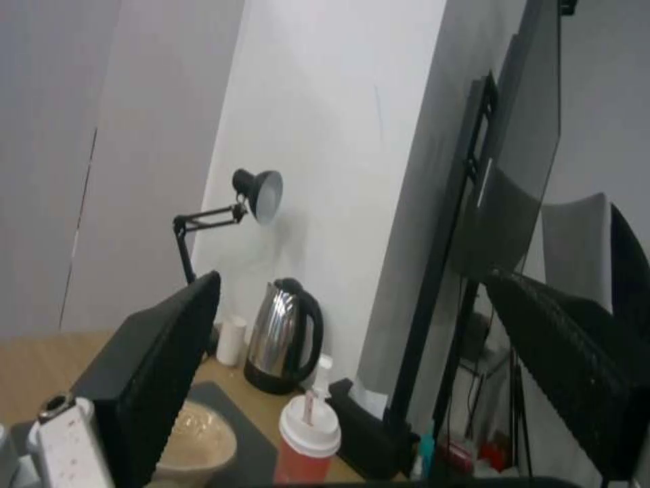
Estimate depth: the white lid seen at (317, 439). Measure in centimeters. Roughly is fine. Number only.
43

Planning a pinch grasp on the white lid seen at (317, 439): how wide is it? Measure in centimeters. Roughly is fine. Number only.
8

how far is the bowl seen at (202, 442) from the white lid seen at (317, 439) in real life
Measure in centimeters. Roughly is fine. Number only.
28

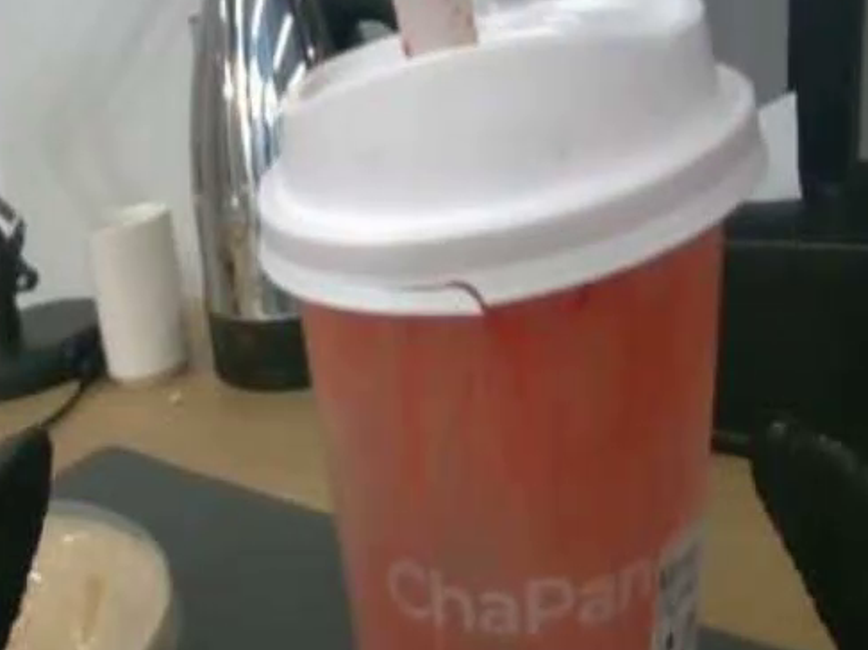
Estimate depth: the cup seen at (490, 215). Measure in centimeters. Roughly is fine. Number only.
12

